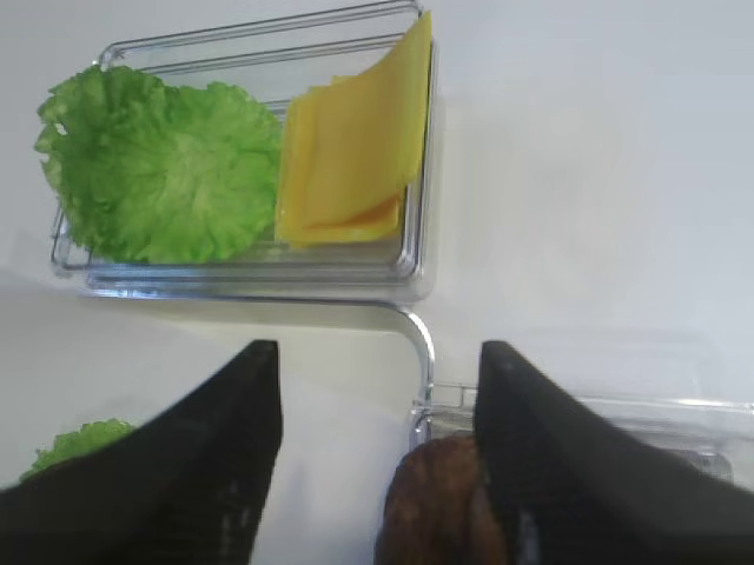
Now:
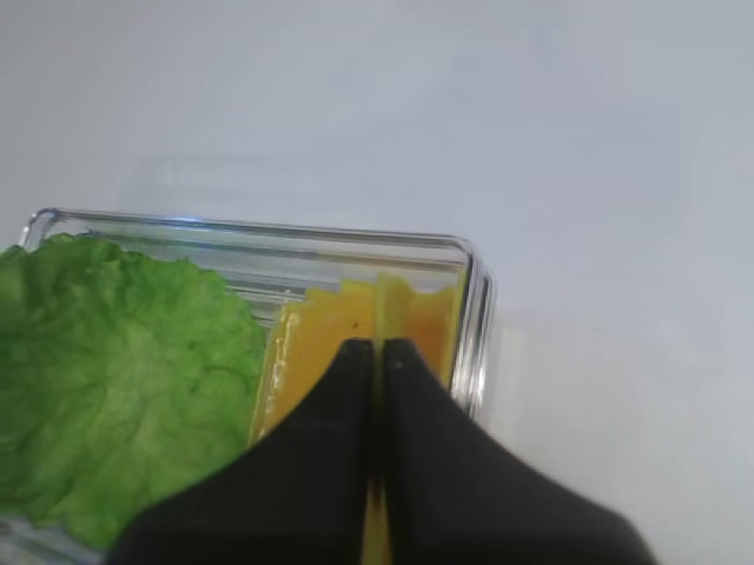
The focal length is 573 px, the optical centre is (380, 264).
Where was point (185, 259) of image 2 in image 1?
[213, 82]
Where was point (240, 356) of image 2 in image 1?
[264, 140]
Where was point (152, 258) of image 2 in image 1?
[188, 86]
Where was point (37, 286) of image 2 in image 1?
[111, 96]
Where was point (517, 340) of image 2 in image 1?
[458, 110]
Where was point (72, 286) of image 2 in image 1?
[133, 103]
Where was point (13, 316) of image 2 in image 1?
[98, 114]
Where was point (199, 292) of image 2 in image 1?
[228, 103]
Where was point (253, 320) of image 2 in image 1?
[271, 116]
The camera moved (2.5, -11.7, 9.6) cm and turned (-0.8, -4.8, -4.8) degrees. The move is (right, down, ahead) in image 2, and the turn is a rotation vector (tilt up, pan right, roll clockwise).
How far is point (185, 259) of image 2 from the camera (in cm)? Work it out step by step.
Match in image 1: (213, 82)
Lens distortion: small
Without the rotation = (213, 82) rotated by (0.8, 4.8, 4.8) degrees = (279, 66)
Disparity in y = 66 - 259 = -193 px
Pixels from centre = 66 - 264 = -198 px
Depth = (focal length * move down - pixels from centre * move ahead) / disparity = (573 * (-11.7) - (-198) * 9.6) / (-193) = (-6704.1 - (-1900.8)) / (-193) = -4803.3 / (-193) = 24.9 cm
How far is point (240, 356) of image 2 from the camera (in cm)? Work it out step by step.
Match in image 1: (264, 140)
Lens distortion: small
Without the rotation = (264, 140) rotated by (0.8, 4.8, 4.8) degrees = (324, 126)
Disparity in y = 126 - 356 = -230 px
Pixels from centre = 126 - 264 = -138 px
Depth = (focal length * move down - pixels from centre * move ahead) / disparity = (573 * (-11.7) - (-138) * 9.6) / (-230) = (-6704.1 - (-1324.8)) / (-230) = -5379.3 / (-230) = 23.4 cm
